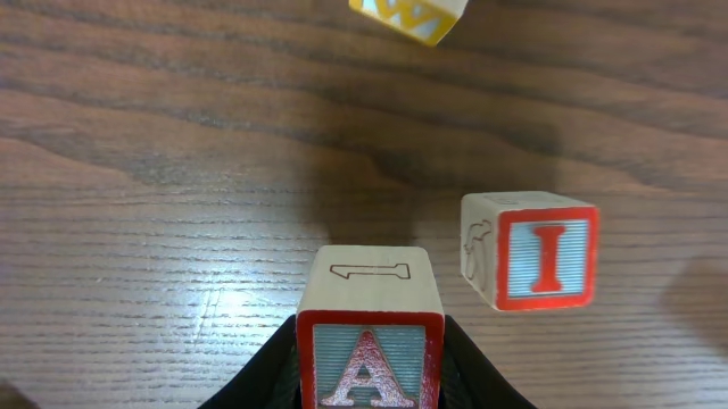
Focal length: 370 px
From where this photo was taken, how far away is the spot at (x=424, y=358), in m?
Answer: Approximately 0.075 meters
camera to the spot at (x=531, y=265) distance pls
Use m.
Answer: Approximately 0.103 meters
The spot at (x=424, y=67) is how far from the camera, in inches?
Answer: Approximately 4.8 inches
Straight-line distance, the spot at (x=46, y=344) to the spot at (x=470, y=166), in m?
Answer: Approximately 0.160 meters
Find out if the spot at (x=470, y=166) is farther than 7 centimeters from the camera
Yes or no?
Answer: Yes
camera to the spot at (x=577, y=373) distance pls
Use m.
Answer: Approximately 0.145 meters
